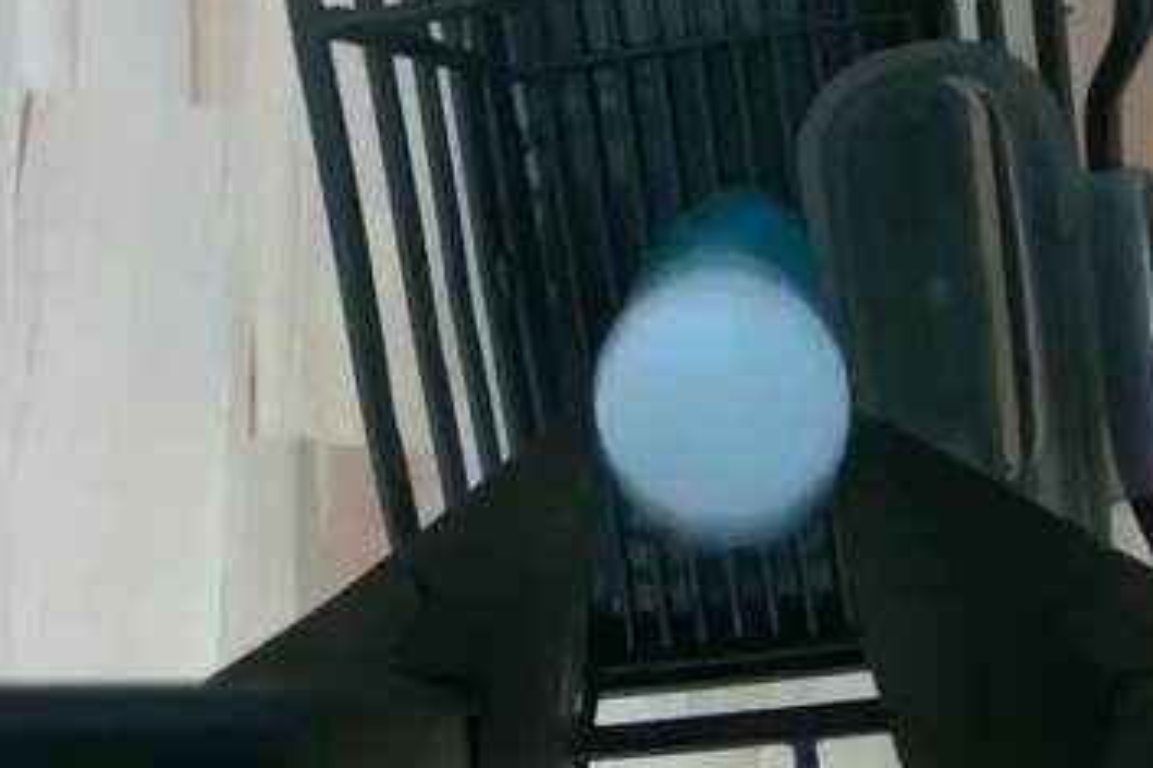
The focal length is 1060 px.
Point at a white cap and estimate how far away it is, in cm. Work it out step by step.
Location: (723, 374)
Edge pixels: (721, 259), (721, 544)
Apparent span = 544 - 259 = 285 px
Real span ~ 2.4 cm
Distance from the camera = focal length * real span / apparent span = 1060 * 2.4 / 285 = 8.9 cm
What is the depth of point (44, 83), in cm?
19.8
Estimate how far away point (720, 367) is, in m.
0.088
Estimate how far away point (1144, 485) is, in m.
0.104
